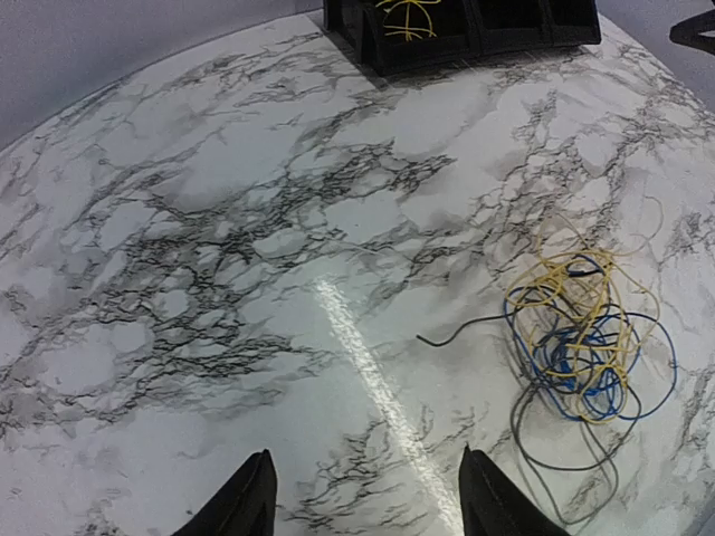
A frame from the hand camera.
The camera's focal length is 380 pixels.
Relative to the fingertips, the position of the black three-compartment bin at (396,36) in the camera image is higher.
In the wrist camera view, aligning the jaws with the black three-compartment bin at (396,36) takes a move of 29 mm to the right and 169 mm up.
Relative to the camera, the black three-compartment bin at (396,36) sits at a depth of 324 mm.
